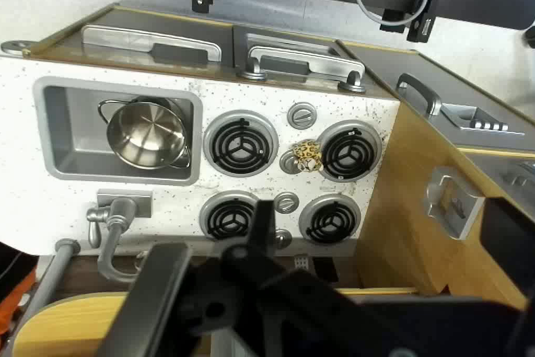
(1) What does the silver pot measure across?
(a) 8 cm
(b) 13 cm
Solution: b
(2) i need the depth for the silver pot
(a) 67 cm
(b) 223 cm
(c) 408 cm
(d) 122 cm
Solution: a
